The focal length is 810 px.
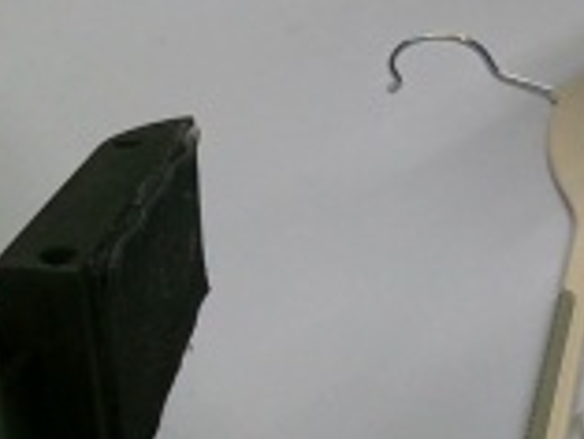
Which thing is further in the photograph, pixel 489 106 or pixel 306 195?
pixel 489 106

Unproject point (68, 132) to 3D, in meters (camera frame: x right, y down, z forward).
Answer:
(-0.095, -0.038, 0.359)

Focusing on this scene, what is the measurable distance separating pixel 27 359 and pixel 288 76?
0.31 metres

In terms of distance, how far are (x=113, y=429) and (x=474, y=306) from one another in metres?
0.22

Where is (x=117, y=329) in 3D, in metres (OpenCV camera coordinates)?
(-0.016, 0.010, 0.078)

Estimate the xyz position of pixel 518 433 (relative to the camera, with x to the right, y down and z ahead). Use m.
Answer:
(0.071, 0.067, 0.250)

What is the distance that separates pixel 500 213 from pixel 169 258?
23.5cm

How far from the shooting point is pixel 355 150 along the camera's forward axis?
0.34 m

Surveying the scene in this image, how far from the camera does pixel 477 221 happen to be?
0.31 metres

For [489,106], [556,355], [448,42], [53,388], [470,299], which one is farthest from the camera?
[448,42]

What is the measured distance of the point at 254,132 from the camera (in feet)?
1.15

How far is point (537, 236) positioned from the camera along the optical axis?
300 mm

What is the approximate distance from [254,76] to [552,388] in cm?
19.9

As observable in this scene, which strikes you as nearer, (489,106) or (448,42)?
(489,106)

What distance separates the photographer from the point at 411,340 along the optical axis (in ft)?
0.90

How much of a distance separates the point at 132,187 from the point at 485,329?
208 mm

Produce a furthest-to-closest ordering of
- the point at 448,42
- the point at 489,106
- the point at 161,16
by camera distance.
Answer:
the point at 161,16, the point at 448,42, the point at 489,106

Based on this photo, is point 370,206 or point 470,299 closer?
point 470,299

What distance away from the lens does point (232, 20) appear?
408 mm

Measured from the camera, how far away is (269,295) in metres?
0.29

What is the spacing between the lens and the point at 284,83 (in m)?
0.37

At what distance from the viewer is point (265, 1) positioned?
0.42 meters

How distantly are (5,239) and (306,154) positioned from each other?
0.396 ft
